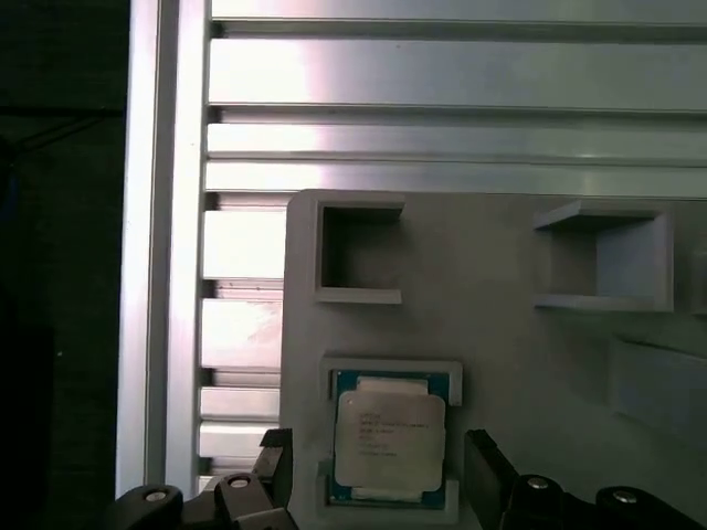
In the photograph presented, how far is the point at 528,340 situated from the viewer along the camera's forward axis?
188mm

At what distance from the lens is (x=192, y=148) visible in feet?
0.658

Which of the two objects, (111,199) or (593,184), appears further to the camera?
(111,199)

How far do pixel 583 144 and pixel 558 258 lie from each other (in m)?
0.055

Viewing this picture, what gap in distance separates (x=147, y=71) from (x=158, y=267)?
91 millimetres

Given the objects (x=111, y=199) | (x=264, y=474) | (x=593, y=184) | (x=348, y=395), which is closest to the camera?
(x=264, y=474)

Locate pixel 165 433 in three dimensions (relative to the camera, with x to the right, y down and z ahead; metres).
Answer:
(-0.085, 0.075, 0.199)

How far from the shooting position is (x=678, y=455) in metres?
0.186

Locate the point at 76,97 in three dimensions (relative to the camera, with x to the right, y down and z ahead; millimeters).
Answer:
(-676, -423, 1067)

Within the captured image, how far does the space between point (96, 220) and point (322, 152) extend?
1052 mm

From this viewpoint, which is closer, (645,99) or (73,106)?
(645,99)

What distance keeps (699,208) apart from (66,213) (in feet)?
3.999

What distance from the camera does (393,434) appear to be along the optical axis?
0.173 meters

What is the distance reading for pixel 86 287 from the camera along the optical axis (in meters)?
1.051

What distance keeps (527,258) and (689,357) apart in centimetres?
6.7

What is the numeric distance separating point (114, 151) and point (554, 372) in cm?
114.7

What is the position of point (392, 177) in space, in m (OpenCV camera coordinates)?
(0.019, -0.042, 0.198)

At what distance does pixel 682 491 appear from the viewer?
0.186m

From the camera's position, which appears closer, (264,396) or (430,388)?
(430,388)

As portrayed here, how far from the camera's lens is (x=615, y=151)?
19.7cm

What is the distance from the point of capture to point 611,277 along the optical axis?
17.7cm

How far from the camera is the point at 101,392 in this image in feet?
3.407

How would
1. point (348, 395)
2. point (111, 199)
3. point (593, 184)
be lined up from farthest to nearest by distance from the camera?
point (111, 199), point (593, 184), point (348, 395)
